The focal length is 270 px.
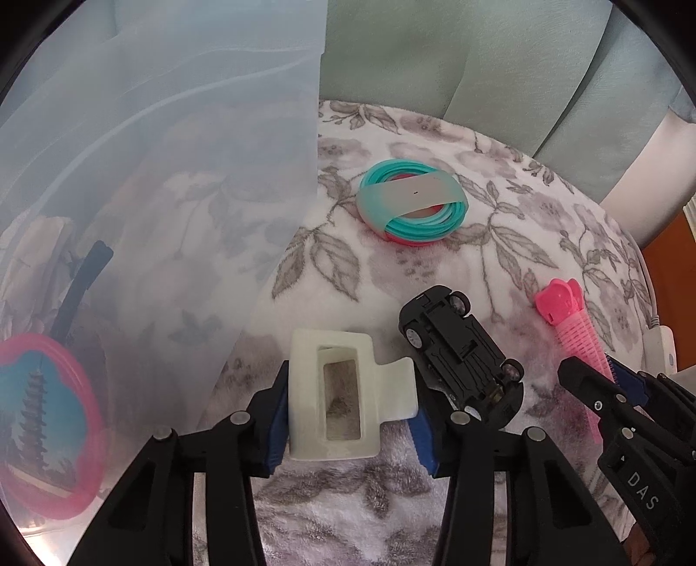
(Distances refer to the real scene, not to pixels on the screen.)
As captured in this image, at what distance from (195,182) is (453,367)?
0.381ft

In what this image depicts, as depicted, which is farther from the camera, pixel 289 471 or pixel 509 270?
pixel 509 270

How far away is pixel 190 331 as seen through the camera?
0.289ft

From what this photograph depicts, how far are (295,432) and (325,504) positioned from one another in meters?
0.048

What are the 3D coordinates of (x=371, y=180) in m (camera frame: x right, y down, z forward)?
(0.016, -0.076, 0.158)

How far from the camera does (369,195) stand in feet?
0.498

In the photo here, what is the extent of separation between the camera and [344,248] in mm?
158

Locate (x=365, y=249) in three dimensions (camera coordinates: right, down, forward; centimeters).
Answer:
(1.1, -3.0, 15.8)

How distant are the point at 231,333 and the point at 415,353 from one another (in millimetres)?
93

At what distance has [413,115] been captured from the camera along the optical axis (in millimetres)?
220

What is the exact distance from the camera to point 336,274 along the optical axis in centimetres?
14.9

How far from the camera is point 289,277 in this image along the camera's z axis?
0.148 meters

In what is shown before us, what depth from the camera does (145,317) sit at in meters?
0.061

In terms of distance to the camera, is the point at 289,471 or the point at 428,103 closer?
the point at 289,471

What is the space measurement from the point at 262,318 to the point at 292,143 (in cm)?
9.0

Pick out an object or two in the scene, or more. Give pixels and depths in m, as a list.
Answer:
- translucent plastic storage tub (152,196): 0.048 m

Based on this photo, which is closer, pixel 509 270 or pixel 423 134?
pixel 509 270

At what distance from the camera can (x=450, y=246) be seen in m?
0.162
